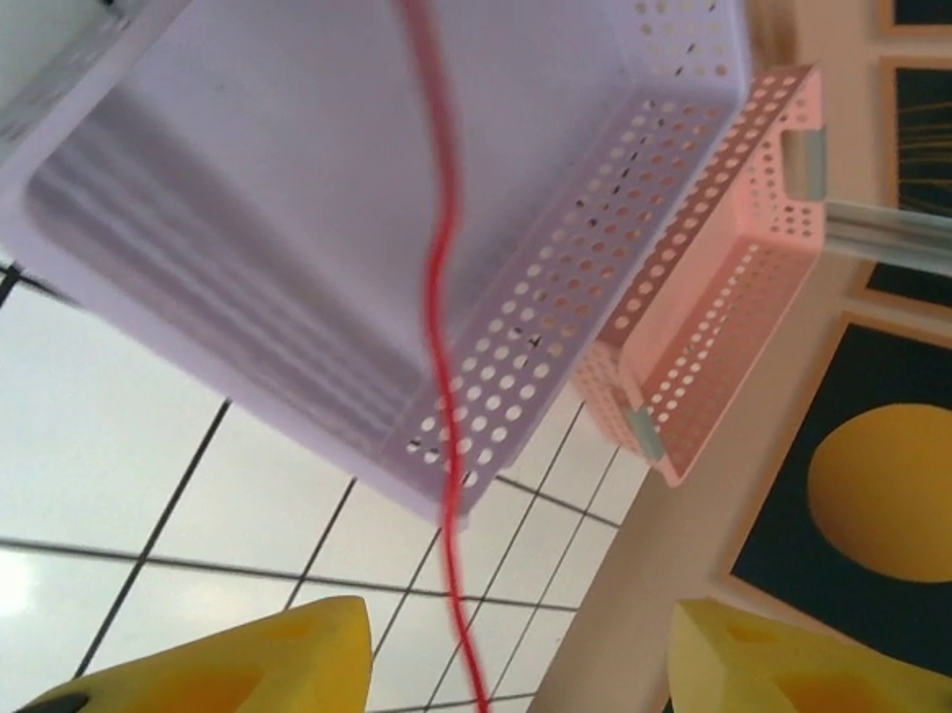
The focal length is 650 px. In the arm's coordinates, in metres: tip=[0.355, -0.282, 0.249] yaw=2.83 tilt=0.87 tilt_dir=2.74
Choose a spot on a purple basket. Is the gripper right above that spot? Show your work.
Purple basket: at (318, 210)
Spot straight below the gripper: (11, 272)
Gap right in the image ~ 0.124 m
Gap up in the image ~ -0.002 m
Image right, in the arm's axes = (cos(yaw), sin(yaw)) = (cos(2.83), sin(2.83)) = (-0.952, 0.307)
Image up, in the arm's axes = (-sin(yaw), cos(yaw)) = (-0.307, -0.952)
Move = gap right * image right + gap up * image up = 0.124 * (-0.952, 0.307) + (-0.002) * (-0.307, -0.952) = (-0.117, 0.040) m
New position = tip + move = (0.355, -0.282) + (-0.117, 0.040) = (0.238, -0.242) m
Length of the move = sqrt((-0.117)**2 + 0.040**2) = 0.124 m
Lined up (within 0.02 m)? 0.124 >= 0.02, so no
